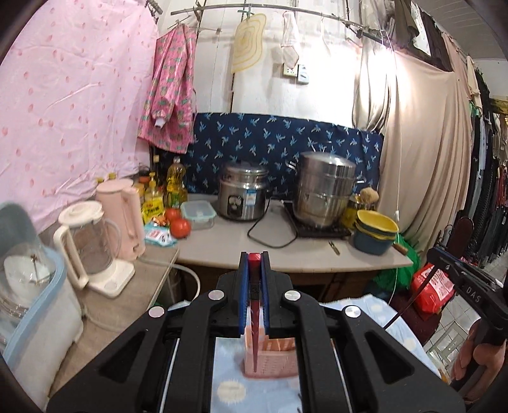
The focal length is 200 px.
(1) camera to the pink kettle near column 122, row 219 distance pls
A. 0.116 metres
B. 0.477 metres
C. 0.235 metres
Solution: B. 0.477 metres
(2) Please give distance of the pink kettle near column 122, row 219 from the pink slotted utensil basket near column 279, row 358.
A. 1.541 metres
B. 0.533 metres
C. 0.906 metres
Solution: B. 0.533 metres
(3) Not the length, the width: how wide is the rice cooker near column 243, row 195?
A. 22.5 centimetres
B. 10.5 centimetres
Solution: A. 22.5 centimetres
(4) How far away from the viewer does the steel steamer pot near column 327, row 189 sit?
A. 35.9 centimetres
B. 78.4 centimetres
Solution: B. 78.4 centimetres
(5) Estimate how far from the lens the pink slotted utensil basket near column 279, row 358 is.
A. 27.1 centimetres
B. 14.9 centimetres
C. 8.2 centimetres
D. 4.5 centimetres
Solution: A. 27.1 centimetres
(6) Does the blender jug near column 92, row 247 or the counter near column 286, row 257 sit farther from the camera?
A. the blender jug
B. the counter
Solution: B. the counter
